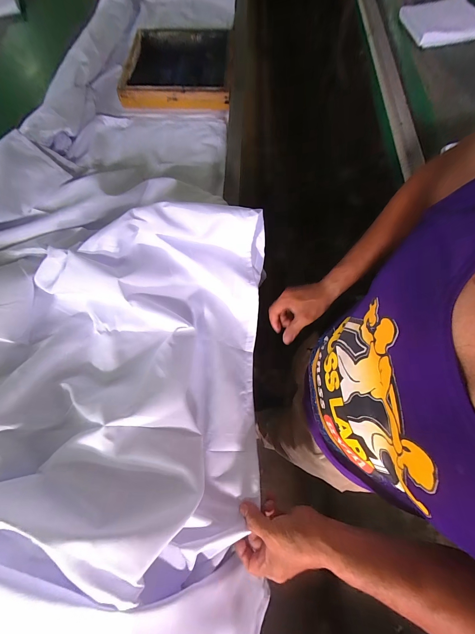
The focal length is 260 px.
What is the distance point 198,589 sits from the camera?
13.36 inches

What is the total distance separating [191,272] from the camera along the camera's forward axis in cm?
51.6

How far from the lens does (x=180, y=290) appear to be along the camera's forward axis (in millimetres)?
511

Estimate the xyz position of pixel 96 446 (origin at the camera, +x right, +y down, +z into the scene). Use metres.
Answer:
(-0.200, 0.184, 0.364)

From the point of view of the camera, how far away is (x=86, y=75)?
723 mm

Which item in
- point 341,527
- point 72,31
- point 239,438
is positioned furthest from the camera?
point 72,31

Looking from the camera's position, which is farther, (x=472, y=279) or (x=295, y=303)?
(x=295, y=303)

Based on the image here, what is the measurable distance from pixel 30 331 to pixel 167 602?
50.6cm

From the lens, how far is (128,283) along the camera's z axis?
0.444m

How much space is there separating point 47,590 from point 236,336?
43.1 cm

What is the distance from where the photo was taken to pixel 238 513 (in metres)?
0.392

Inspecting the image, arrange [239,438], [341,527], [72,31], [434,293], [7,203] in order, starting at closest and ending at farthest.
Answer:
1. [434,293]
2. [341,527]
3. [239,438]
4. [7,203]
5. [72,31]

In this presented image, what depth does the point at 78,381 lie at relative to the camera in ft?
1.531

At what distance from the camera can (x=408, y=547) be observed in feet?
1.075

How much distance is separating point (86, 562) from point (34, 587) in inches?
3.66

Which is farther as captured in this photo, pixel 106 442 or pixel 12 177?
pixel 12 177

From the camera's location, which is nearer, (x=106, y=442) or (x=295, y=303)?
(x=106, y=442)

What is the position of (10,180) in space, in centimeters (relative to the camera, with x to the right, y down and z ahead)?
(-50.8, -30.4, 57.2)

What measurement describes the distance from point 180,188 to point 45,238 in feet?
1.034

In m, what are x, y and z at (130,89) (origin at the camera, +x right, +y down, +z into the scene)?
(-0.295, -0.627, 0.706)

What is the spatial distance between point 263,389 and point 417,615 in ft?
3.101

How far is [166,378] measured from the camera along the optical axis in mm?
419

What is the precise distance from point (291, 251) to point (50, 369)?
1.656 metres
